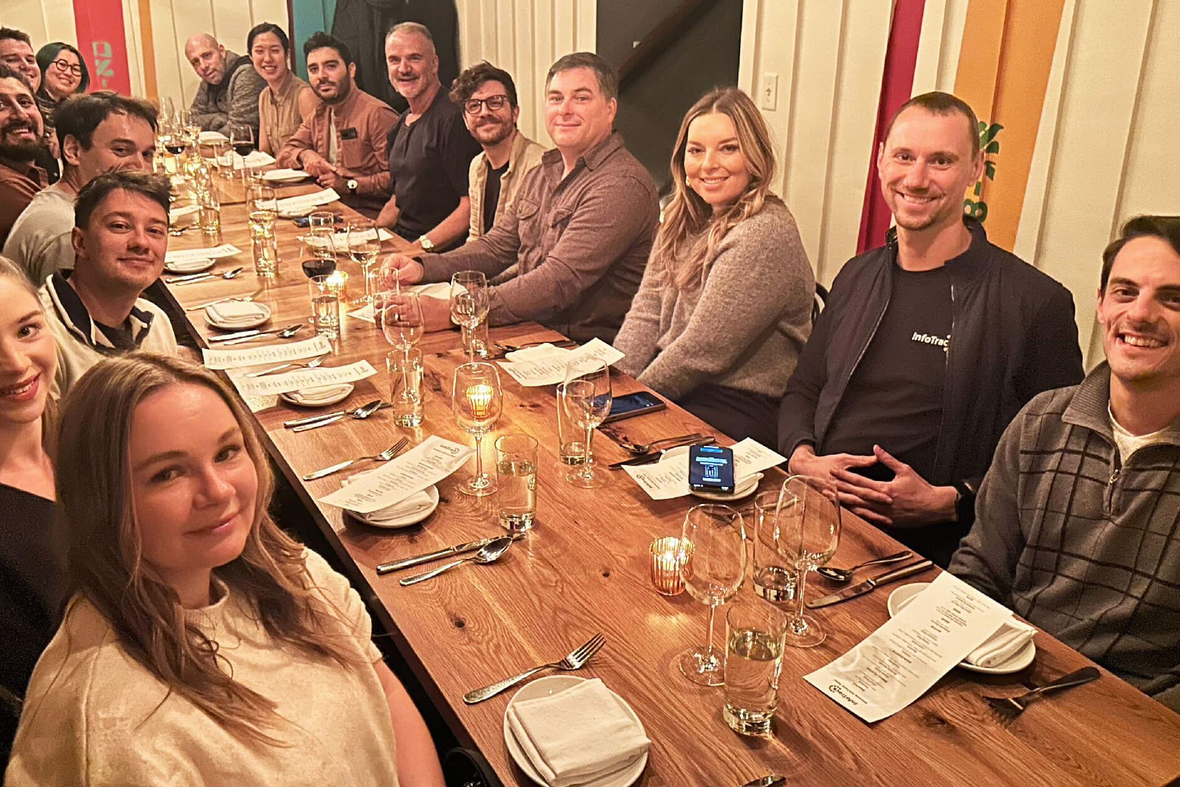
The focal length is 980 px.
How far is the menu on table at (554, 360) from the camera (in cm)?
232.4
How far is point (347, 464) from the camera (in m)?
1.899
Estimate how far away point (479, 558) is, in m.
1.572
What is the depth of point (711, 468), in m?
1.766
